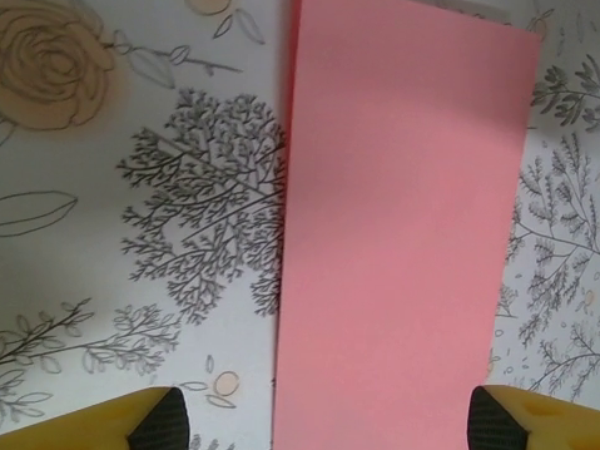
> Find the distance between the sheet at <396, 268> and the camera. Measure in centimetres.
The sheet at <396, 268> has a depth from the camera of 16.9 centimeters.
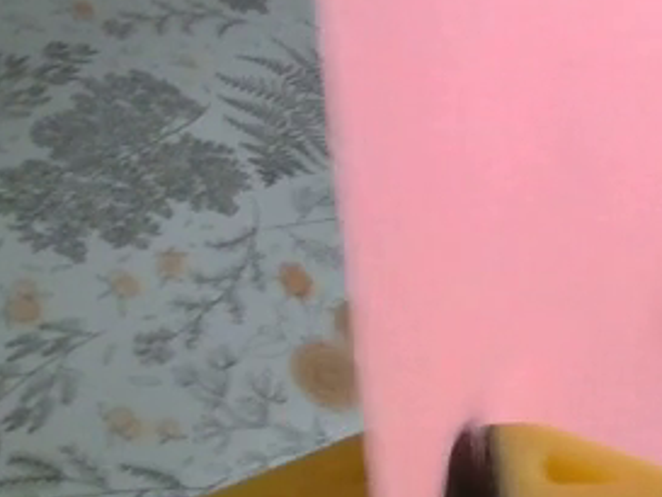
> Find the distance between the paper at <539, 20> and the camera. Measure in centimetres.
The paper at <539, 20> has a depth from the camera of 10.5 centimeters.
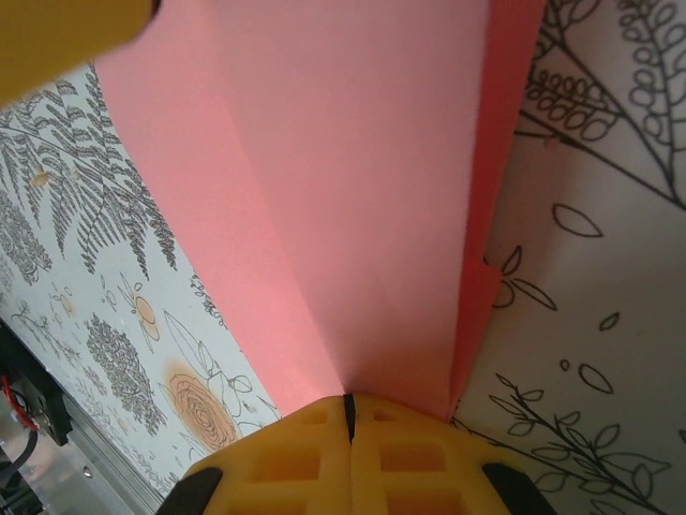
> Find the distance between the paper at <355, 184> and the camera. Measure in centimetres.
The paper at <355, 184> has a depth from the camera of 6.8 centimeters.
